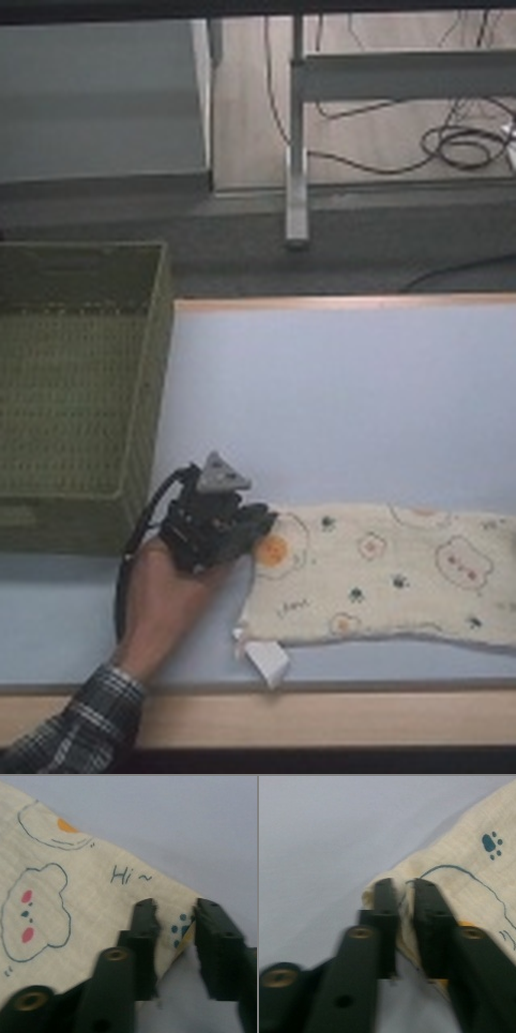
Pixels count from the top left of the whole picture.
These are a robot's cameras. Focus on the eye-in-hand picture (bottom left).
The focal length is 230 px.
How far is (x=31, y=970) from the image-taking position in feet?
0.385

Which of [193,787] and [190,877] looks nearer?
[190,877]

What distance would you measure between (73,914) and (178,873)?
7.2 centimetres

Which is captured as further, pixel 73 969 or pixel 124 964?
pixel 73 969

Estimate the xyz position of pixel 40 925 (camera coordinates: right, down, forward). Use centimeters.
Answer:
(-4.8, 1.2, 13.5)

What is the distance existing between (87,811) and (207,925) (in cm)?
16.5

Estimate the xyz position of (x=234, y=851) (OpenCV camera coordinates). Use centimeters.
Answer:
(7.4, -3.7, 15.4)

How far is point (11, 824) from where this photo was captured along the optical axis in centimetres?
18.5

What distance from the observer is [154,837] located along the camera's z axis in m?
0.175

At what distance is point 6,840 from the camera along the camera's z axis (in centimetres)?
18.0

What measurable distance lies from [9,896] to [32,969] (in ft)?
0.195

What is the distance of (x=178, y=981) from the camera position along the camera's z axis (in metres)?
0.120

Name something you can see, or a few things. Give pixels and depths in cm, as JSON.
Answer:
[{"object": "cloth", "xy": [35, 910], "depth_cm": 14.3}]

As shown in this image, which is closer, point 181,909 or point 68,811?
point 181,909

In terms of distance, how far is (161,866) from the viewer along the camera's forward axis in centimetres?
16.0

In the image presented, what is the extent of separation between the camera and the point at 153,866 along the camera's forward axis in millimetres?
161

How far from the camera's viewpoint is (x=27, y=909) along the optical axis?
14.5 cm

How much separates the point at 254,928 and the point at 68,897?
0.360 ft
